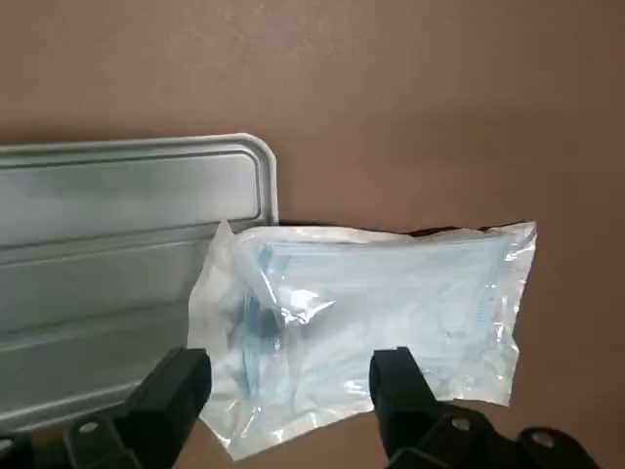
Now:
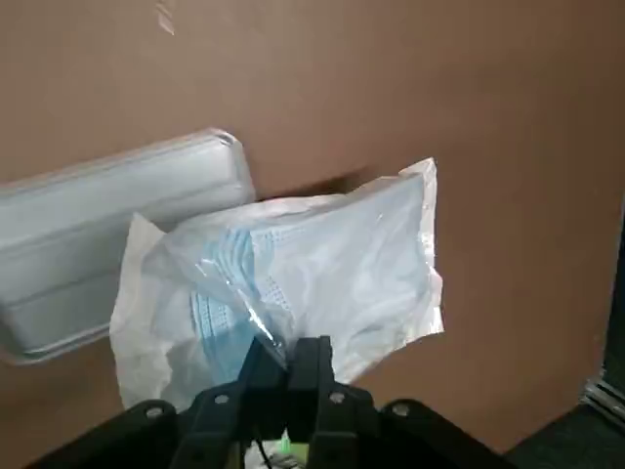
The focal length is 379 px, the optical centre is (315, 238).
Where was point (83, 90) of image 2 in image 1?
[8, 1]
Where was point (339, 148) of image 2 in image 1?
[418, 198]
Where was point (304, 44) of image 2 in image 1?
[410, 29]
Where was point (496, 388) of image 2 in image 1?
out of view
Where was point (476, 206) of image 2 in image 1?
[561, 308]
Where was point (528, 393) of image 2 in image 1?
out of view
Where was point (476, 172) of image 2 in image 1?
[574, 264]
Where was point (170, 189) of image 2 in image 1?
[142, 213]
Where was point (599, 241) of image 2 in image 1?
out of view
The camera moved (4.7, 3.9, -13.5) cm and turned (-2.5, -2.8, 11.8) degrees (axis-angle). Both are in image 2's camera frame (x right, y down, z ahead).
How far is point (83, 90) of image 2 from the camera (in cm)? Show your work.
Match in image 1: (8, 1)
Lens distortion: small
Corrected for the turn = (8, 1) rotated by (2.5, 2.8, -11.8) degrees = (-12, 53)
Shift in x = -12 - 83 = -95 px
Pixels from centre = -12 - 315 = -327 px
Depth = (focal length * move right - pixels from centre * move ahead) / shift = (379 * 4.7 - (-327) * (-13.5)) / (-95) = (1781.3 - 4414.5) / (-95) = -2633.2 / (-95) = 27.7 cm
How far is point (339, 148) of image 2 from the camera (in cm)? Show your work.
Match in image 1: (418, 198)
Lens distortion: small
Corrected for the turn = (418, 198) rotated by (2.5, 2.8, -11.8) degrees = (426, 158)
Shift in x = 426 - 339 = 87 px
Pixels from centre = 426 - 315 = 111 px
Depth = (focal length * move right - pixels from centre * move ahead) / shift = (379 * 4.7 - 111 * (-13.5)) / 87 = (1781.3 - (-1498.5)) / 87 = 3279.8 / 87 = 37.7 cm
